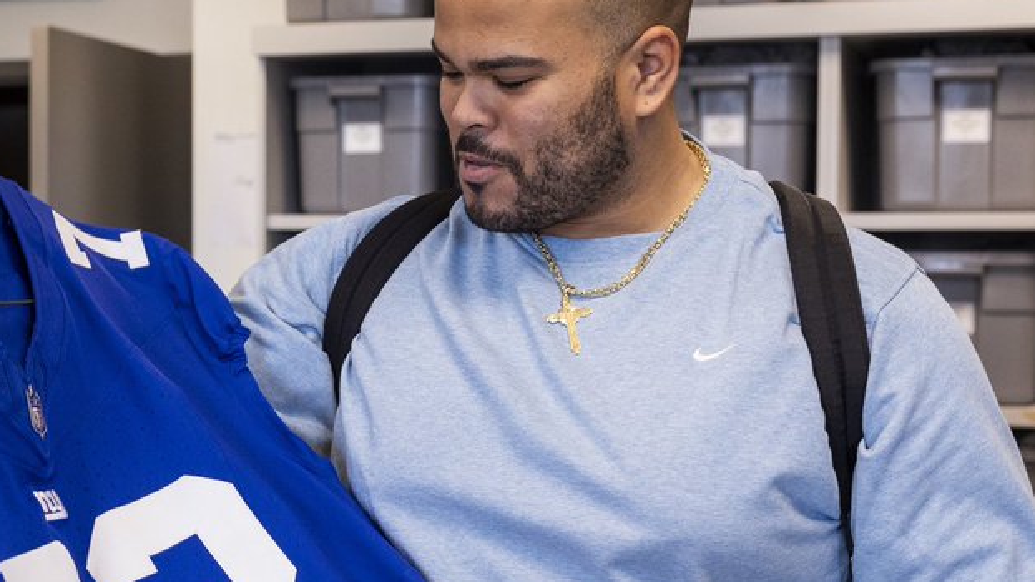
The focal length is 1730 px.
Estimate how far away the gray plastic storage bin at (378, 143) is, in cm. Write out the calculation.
Opposite edges: (295, 143), (444, 143)
Physical size ≈ 29.8 cm
Apparent size = 444 − 295 = 149 px
Depth = focal length × physical size ÷ apparent size = 1730 × 29.8 ÷ 149 = 346.0 cm
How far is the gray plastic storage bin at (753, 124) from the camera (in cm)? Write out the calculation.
Opposite edges: (679, 116), (814, 116)
Physical size ≈ 25.2 cm
Apparent size = 814 − 679 = 135 px
Depth = focal length × physical size ÷ apparent size = 1730 × 25.2 ÷ 135 = 322.9 cm
